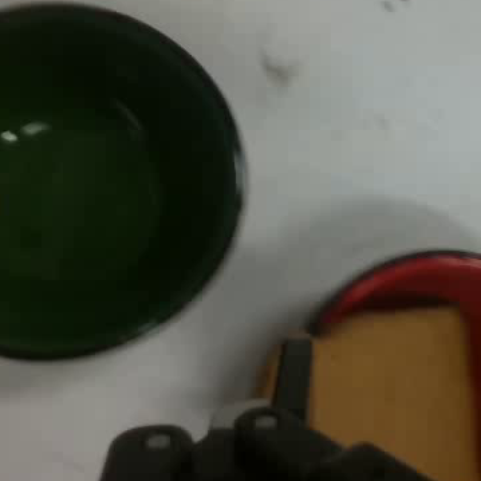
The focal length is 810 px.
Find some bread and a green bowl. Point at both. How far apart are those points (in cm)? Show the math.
Bread: pixel (393, 391), depth ≈ 33.9 cm
Green bowl: pixel (59, 176), depth ≈ 37.0 cm
Difference in the image plane ≈ 17.6 cm
Depth difference = 37.0 - 33.9 = 3.1 cm
Straight-line distance = √(difference in the image plane² + depth difference²) = √(17.6² + 3.1²) = 17.9 cm
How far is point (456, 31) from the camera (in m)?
0.434
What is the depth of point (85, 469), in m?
0.368
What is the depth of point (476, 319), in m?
0.395
